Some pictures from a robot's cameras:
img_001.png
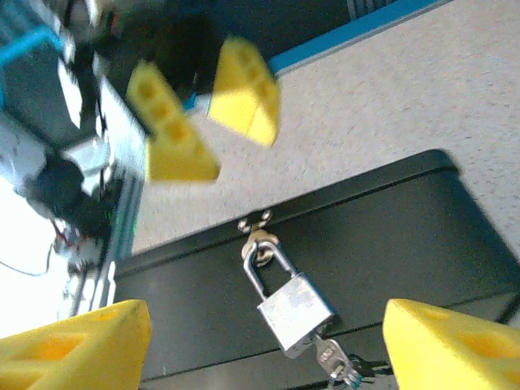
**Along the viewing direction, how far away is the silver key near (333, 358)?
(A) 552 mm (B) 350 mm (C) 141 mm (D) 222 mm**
(C) 141 mm

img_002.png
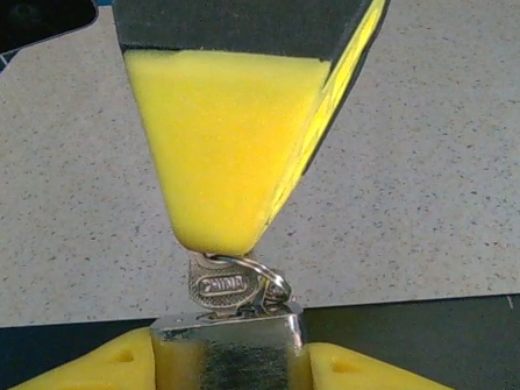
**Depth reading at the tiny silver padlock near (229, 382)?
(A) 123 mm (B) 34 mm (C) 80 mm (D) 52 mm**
(C) 80 mm

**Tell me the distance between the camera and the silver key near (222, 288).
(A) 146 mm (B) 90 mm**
(B) 90 mm

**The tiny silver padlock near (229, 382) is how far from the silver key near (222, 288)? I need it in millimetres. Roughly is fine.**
18 mm

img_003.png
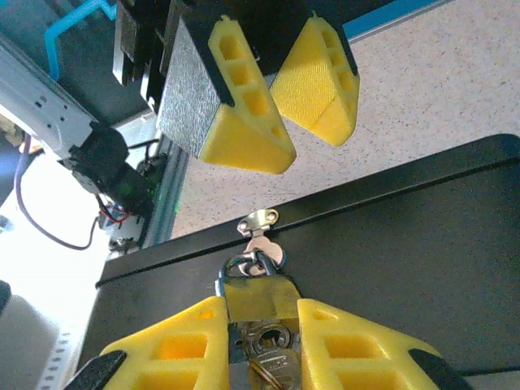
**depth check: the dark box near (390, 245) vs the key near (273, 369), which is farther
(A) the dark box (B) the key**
(A) the dark box

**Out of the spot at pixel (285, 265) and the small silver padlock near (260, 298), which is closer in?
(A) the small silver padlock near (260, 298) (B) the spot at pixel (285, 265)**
(A) the small silver padlock near (260, 298)

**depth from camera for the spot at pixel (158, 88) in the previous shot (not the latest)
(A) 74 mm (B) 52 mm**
(A) 74 mm

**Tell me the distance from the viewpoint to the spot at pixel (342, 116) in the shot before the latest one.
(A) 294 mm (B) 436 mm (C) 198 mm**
(B) 436 mm

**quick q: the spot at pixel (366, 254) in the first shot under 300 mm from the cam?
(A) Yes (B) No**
(A) Yes

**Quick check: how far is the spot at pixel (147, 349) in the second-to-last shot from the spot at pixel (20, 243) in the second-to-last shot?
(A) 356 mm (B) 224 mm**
(A) 356 mm

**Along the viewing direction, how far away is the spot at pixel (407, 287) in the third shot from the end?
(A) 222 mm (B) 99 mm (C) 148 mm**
(C) 148 mm

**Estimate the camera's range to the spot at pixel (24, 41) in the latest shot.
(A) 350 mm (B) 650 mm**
(B) 650 mm

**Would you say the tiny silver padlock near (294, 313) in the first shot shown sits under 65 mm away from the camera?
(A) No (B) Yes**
(A) No

